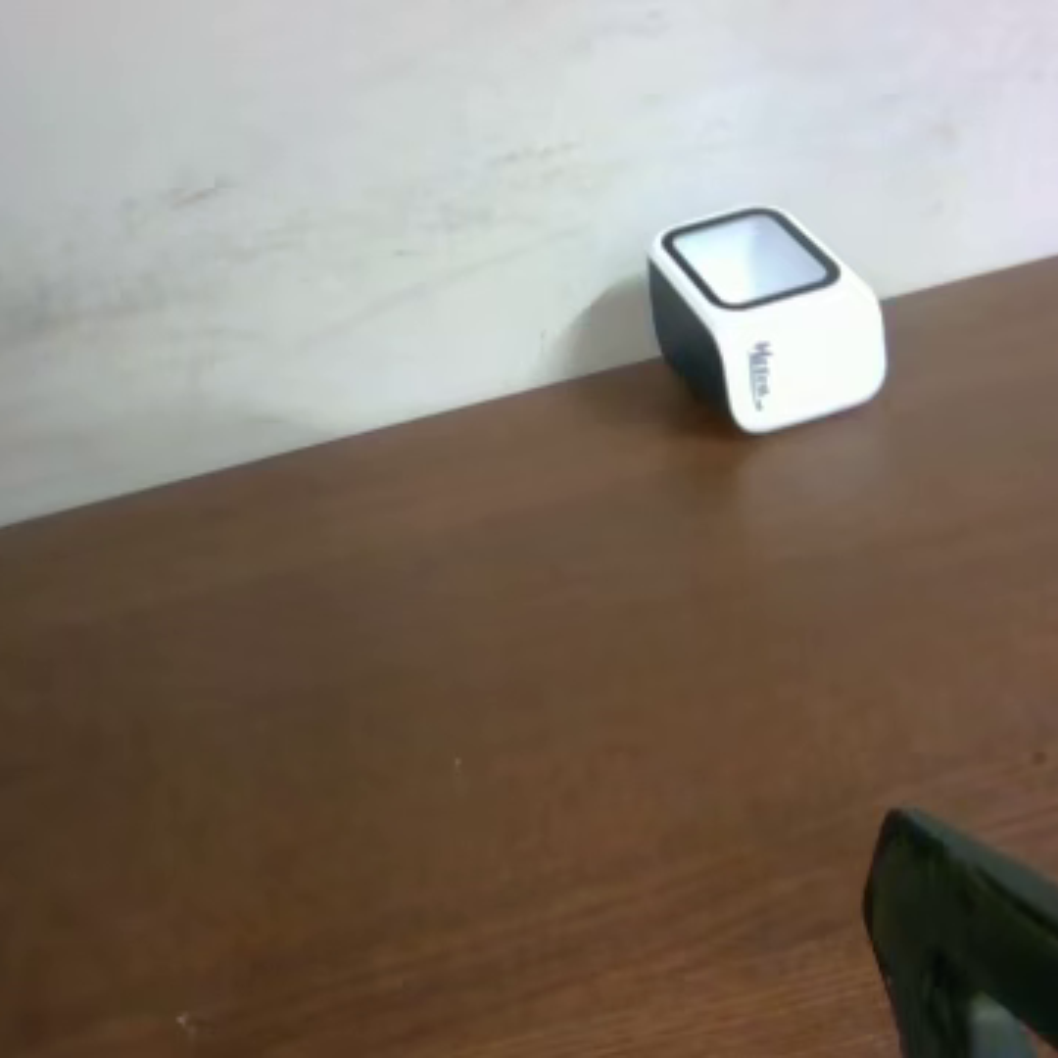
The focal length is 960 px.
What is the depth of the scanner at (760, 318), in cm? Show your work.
Physical span: about 12.0 cm
Opposite edges: (658, 346), (871, 289)
Span in pixels = sqrt((871 - 658)^2 + (346 - 289)^2) = 220 px
Distance = focal length * physical span / span in pixels = 960 * 12.0 / 220 = 52.4 cm
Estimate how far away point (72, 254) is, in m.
0.568
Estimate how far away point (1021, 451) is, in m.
0.450
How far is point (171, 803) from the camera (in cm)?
36.8
